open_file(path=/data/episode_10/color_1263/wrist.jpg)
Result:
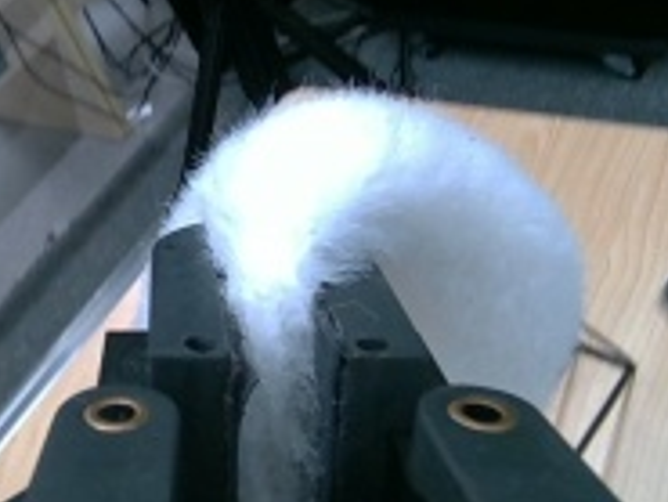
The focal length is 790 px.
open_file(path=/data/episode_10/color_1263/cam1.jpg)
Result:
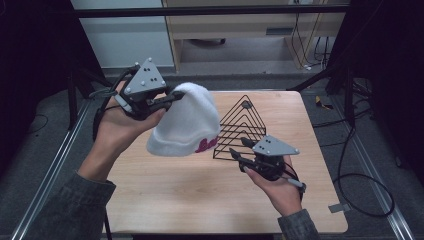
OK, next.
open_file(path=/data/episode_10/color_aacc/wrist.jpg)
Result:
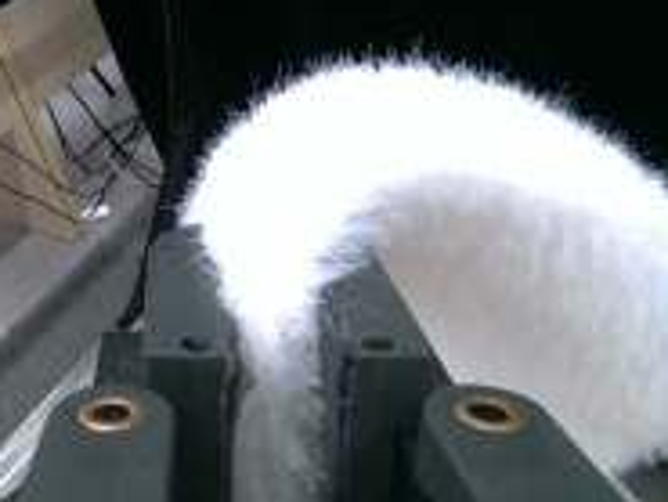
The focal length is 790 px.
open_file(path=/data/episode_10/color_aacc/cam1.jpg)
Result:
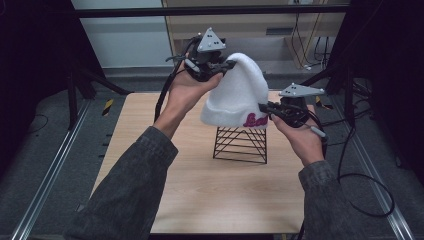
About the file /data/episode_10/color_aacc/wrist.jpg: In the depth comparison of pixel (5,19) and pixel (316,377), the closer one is pixel (316,377).
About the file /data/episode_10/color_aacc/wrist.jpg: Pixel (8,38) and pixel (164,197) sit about 0.45 m from each other.
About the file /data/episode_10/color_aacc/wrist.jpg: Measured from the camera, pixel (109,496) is 0.06 m away.
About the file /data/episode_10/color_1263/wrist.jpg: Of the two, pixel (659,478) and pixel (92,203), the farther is pixel (92,203).
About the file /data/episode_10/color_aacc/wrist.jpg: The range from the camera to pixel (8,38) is 1.47 m.
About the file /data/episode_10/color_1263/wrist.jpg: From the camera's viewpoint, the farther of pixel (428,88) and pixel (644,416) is pixel (428,88).
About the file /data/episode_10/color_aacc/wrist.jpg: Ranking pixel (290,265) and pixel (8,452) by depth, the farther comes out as pixel (8,452).
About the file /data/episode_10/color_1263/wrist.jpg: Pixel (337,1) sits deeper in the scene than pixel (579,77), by 0.25 m.
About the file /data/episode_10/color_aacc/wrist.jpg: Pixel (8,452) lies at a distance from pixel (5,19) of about 0.83 m.
